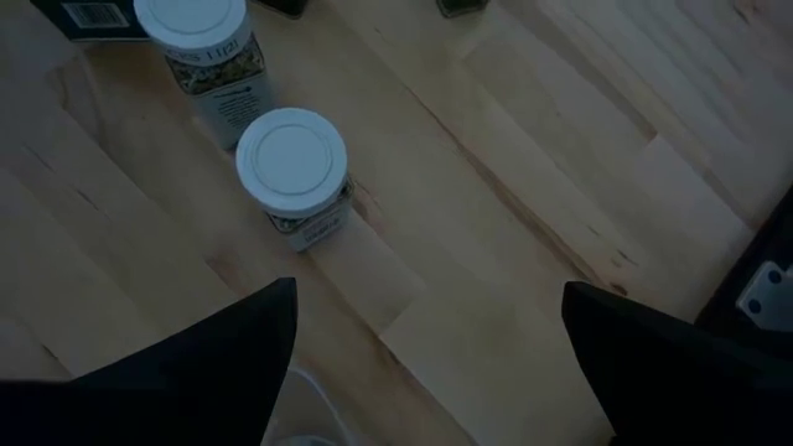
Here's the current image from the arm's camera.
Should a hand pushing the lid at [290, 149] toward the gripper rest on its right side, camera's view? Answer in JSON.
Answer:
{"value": "no"}
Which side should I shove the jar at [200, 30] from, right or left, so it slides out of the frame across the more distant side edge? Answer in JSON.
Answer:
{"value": "left"}
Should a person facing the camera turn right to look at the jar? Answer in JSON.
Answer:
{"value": "yes"}
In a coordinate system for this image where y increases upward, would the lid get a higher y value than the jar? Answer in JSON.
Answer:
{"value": "no"}
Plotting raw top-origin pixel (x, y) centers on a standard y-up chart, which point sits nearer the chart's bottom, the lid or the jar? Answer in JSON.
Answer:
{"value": "the jar"}
